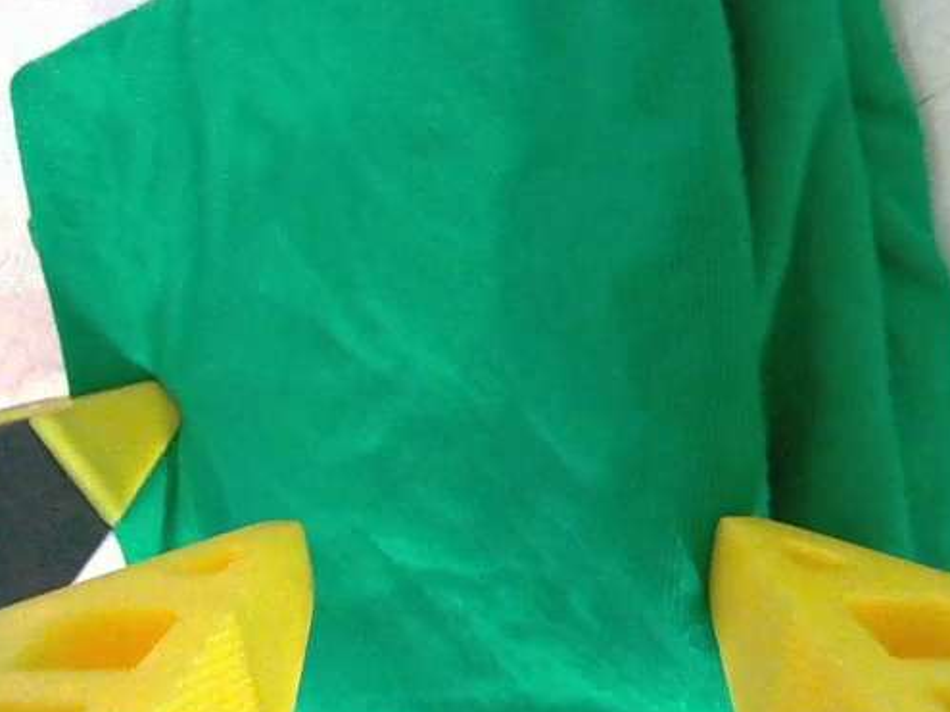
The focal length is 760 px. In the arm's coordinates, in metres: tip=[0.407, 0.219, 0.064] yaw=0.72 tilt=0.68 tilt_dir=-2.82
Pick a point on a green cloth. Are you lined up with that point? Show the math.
Green cloth: pixel (498, 204)
Where the gripper would land, going straight down: (612, 478)
Error right in the picture ≈ -0.023 m
Error up in the picture ≈ 0.039 m
Picture right, in the arm's axes = (cos(yaw), sin(yaw)) = (cos(0.72), sin(0.72)) = (0.752, 0.659)
Picture up, in the arm's axes = (-sin(yaw), cos(yaw)) = (-0.659, 0.752)
Move = error right × picture right + error up × picture up = -0.023 × (0.752, 0.659) + 0.039 × (-0.659, 0.752) = (-0.043, 0.014) m
Target = tip + move = (0.407, 0.219) + (-0.043, 0.014) = (0.364, 0.233) m
Length of the move = √((-0.043)² + 0.014²) = 0.045 m
Lined up (within 0.02 m)? 0.045 ≥ 0.02, so no
